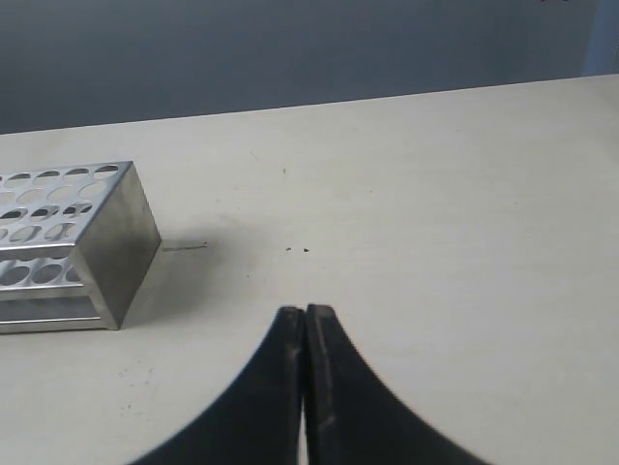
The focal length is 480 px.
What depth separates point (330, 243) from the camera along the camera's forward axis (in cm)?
42.6

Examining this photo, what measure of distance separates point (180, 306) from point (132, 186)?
0.356 feet

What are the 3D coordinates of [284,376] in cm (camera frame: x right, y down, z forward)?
(-0.4, 2.8, 8.3)

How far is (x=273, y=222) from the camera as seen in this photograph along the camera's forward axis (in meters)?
0.463

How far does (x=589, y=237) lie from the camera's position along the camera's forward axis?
15.51 inches

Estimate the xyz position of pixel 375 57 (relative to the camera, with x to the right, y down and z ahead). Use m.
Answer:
(0.127, -0.290, 0.897)

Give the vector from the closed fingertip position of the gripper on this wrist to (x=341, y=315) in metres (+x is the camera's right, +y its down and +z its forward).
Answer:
(0.026, 0.045, 0.236)

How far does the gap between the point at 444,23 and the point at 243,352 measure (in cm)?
72.9

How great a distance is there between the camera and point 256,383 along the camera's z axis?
0.081 metres

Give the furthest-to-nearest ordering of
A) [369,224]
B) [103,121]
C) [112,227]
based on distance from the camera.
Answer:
[103,121]
[369,224]
[112,227]

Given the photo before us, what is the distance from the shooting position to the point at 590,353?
1.010 feet

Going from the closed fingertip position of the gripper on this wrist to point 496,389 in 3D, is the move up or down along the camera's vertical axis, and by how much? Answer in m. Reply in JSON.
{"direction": "down", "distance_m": 0.077}

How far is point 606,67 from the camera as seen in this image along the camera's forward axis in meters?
0.870

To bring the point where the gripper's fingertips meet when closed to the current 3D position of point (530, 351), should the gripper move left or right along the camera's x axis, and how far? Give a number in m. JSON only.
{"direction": "right", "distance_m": 0.145}

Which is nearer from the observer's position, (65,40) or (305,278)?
(305,278)

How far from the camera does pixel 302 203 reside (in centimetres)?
48.1

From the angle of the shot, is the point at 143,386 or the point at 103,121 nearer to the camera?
the point at 143,386

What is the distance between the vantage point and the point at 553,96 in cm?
61.3

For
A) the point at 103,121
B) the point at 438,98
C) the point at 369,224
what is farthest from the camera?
the point at 103,121

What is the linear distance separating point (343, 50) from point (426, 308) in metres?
0.658

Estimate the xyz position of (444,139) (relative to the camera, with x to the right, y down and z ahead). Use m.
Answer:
(0.158, -0.085, 0.556)

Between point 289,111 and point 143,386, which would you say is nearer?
point 143,386

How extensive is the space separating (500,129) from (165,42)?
25.37 inches

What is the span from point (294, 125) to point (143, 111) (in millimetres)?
503

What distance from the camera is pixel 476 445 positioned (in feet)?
0.881

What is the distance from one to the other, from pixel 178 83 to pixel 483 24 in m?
0.581

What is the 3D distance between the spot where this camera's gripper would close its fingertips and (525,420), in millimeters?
219
